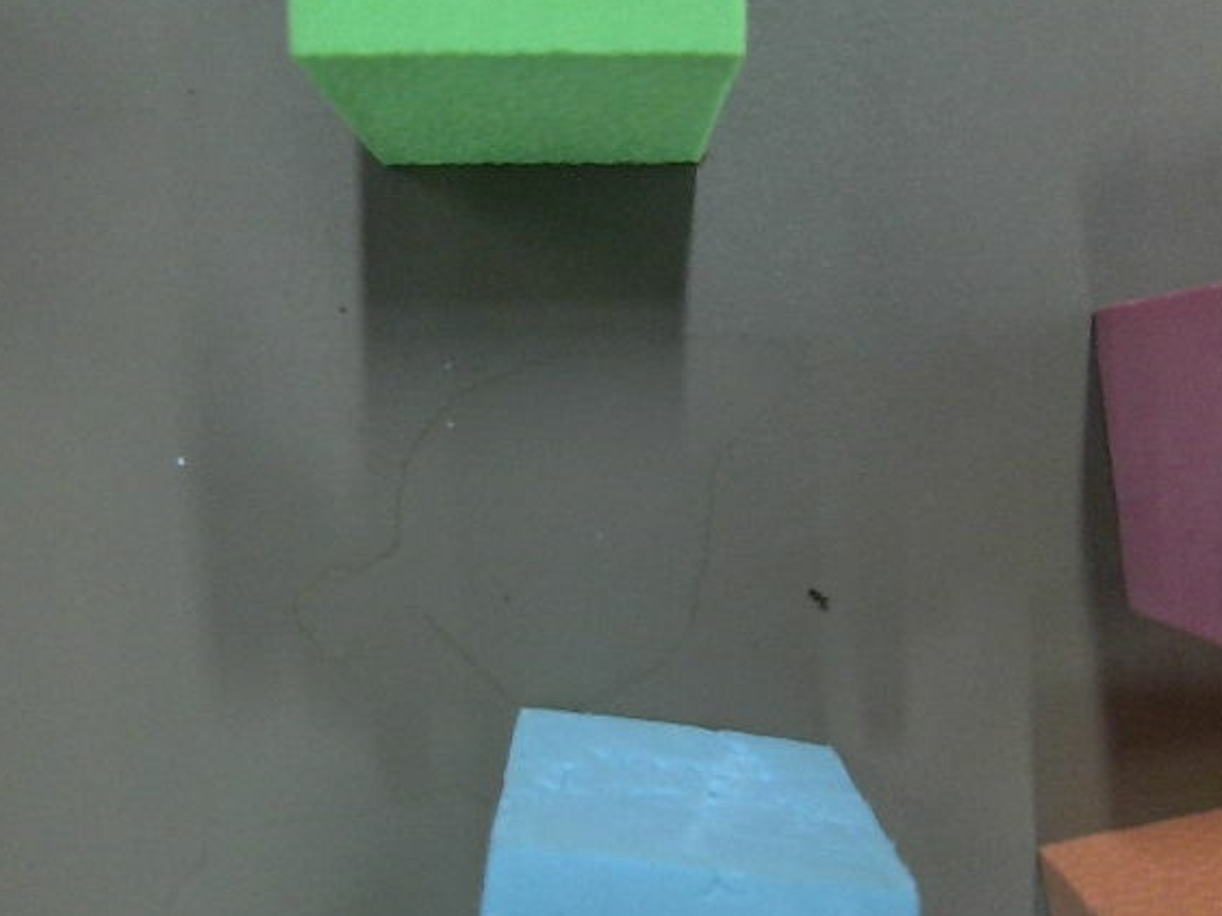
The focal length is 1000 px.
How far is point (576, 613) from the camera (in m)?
0.196
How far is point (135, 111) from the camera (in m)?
0.189
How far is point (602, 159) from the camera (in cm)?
18.8
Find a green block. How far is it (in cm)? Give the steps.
Position in the image: (513, 44)
Opposite edges: (291, 52), (745, 52)
Apparent size = 745 - 291 = 454 px
True size ≈ 5.9 cm
Distance from the camera = focal length * true size / apparent size = 1000 * 5.9 / 454 = 13.0 cm
